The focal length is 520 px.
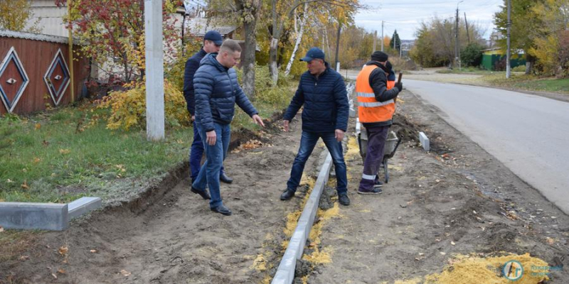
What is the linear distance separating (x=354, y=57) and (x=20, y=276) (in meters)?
59.9

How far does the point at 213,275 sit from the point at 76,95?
12170 millimetres

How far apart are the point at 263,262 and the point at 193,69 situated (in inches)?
124

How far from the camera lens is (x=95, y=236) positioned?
16.1 ft

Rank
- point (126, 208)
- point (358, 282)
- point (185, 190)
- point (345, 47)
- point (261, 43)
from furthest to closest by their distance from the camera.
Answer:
point (345, 47) > point (261, 43) > point (185, 190) > point (126, 208) > point (358, 282)

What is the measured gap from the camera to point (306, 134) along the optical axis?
6.77m

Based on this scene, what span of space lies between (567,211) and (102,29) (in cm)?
1136

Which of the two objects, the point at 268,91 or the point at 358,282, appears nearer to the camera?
the point at 358,282

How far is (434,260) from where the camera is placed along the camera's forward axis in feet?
15.7

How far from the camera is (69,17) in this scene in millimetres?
13578

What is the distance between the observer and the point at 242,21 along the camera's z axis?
17062 mm

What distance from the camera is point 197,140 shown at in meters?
6.88

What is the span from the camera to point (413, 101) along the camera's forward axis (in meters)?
22.0

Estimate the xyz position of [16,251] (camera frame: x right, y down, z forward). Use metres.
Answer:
(-2.14, 0.88, 4.15)

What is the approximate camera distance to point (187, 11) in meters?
22.6

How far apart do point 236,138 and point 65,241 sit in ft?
19.7

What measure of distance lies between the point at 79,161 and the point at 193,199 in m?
1.64

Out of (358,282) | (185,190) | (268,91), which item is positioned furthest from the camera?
(268,91)

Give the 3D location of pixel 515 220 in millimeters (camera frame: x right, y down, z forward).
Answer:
(2638, 898, 5949)

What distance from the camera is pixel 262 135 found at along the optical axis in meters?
11.6

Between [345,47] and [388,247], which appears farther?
[345,47]

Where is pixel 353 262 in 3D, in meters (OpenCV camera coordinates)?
(0.65, 1.13, 4.87)

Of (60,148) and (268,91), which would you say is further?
(268,91)
